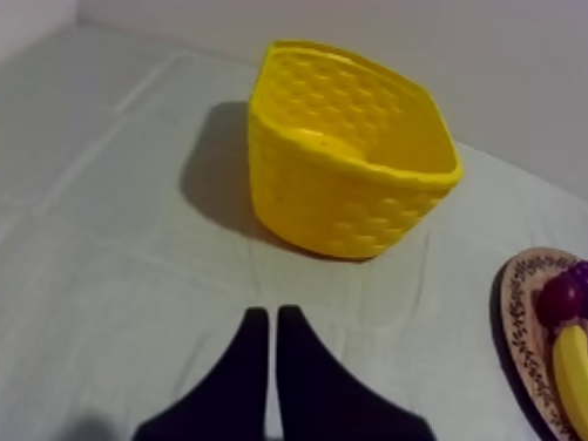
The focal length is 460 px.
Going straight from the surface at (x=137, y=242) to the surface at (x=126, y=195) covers 6 cm.
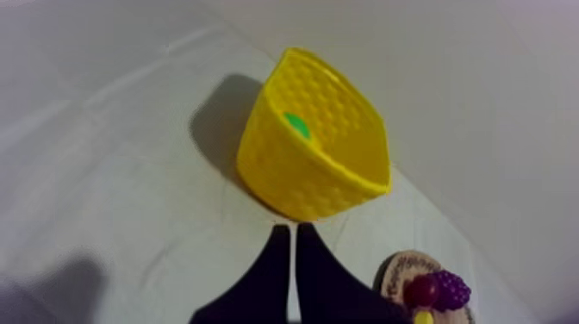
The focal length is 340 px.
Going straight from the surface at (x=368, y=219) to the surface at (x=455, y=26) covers 40 cm.
